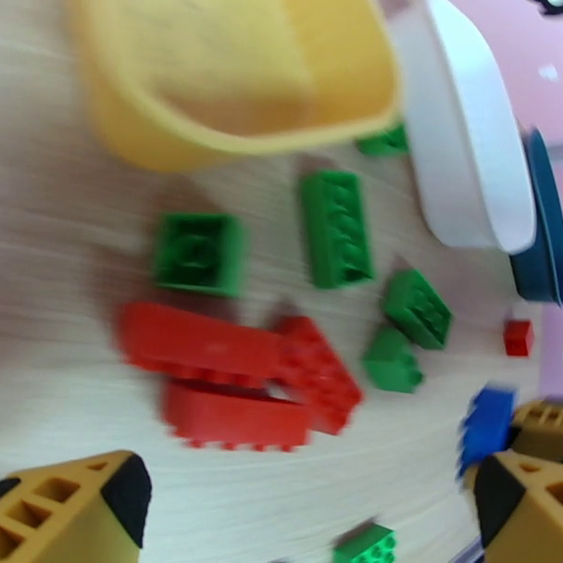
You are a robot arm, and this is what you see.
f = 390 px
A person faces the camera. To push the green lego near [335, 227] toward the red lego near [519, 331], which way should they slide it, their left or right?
left
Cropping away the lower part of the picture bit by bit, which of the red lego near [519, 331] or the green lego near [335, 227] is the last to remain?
the green lego
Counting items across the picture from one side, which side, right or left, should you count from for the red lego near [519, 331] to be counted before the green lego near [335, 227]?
right
